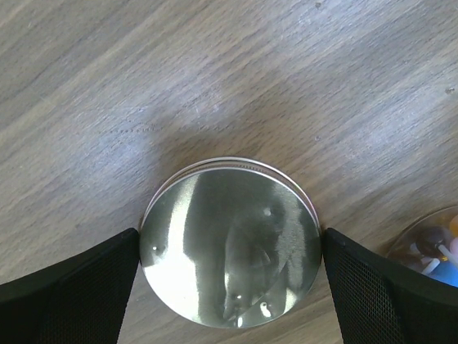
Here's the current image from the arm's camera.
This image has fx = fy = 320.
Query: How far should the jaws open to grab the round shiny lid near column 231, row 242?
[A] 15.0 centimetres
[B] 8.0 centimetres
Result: [B] 8.0 centimetres
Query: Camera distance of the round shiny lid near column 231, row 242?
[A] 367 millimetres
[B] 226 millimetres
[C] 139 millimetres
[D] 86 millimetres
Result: [C] 139 millimetres
